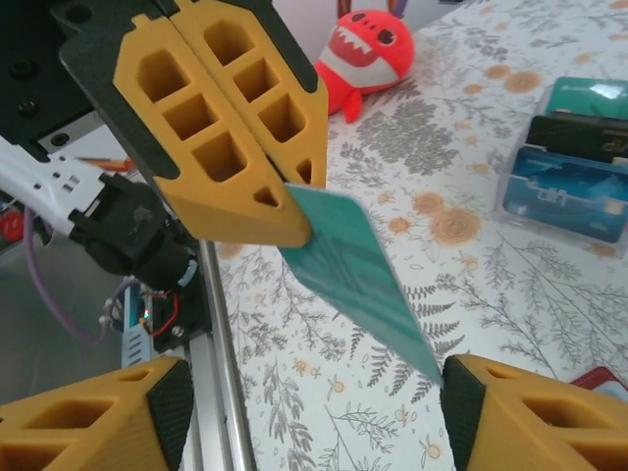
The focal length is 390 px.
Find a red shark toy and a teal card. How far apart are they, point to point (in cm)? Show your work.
Red shark toy: pixel (378, 50), depth ≈ 49.6 cm
Teal card: pixel (358, 276), depth ≈ 9.7 cm
Gap in the image plane ≈ 25.8 cm
Depth gap = 49.6 − 9.7 = 39.9 cm
Straight-line distance = √(gap in the image plane² + depth gap²) = √(25.8² + 39.9²) = 47.5 cm
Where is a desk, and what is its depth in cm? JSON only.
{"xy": [510, 295], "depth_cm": 32.0}
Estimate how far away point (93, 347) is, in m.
0.476
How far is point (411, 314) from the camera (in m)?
0.086
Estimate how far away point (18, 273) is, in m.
0.652
